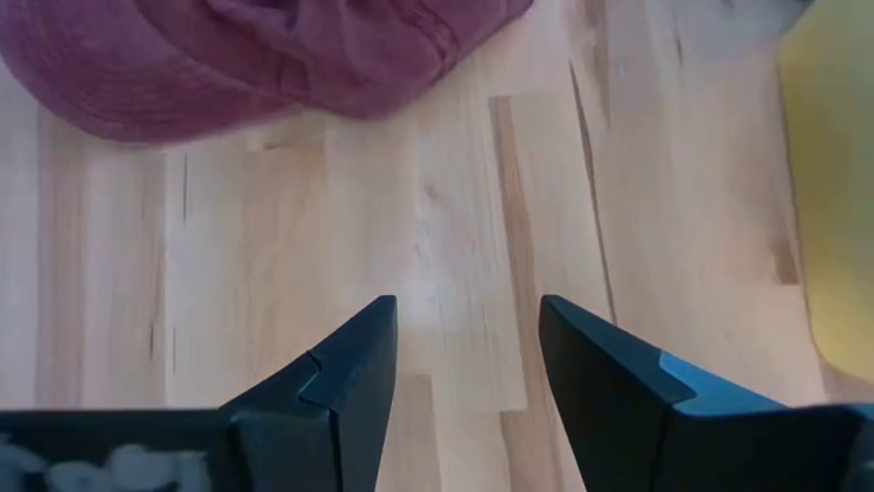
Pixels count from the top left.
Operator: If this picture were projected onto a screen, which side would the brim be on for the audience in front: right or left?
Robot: Left.
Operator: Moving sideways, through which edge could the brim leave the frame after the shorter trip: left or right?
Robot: Left.
